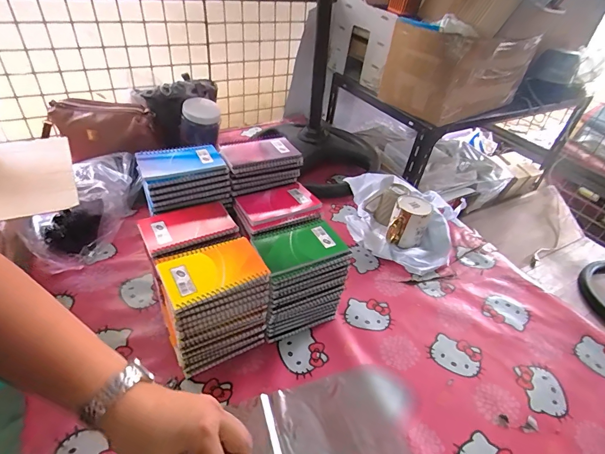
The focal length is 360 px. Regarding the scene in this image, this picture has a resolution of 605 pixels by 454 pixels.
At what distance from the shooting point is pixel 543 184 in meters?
1.603

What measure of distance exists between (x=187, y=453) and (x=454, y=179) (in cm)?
111.9

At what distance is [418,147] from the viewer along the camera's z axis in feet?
3.209

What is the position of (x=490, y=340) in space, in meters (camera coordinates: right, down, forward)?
(0.332, 0.201, 0.632)

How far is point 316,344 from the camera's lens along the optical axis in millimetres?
598

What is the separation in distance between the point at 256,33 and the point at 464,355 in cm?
101.4

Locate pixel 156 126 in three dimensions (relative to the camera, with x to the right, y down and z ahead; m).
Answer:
(-0.391, -0.271, 0.962)

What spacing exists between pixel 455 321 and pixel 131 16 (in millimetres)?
1021

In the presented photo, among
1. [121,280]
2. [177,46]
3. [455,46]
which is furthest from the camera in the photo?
[177,46]

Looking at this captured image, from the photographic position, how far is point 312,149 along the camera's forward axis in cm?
103.4

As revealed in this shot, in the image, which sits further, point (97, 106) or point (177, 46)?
point (177, 46)

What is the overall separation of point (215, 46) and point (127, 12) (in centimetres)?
23.6

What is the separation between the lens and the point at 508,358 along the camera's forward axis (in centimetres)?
60.2

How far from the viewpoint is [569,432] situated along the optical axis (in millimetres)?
519

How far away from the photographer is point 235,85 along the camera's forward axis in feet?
3.736

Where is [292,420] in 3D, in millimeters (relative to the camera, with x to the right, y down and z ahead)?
(-14, 269, 499)

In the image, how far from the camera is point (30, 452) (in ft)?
1.434

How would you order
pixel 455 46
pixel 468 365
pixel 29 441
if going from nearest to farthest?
1. pixel 29 441
2. pixel 468 365
3. pixel 455 46

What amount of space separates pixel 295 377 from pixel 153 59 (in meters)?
0.899

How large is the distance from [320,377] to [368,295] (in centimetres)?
19.9

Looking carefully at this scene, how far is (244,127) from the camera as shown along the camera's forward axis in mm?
1197

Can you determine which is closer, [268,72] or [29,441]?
[29,441]

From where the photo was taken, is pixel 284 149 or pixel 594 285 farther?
pixel 594 285
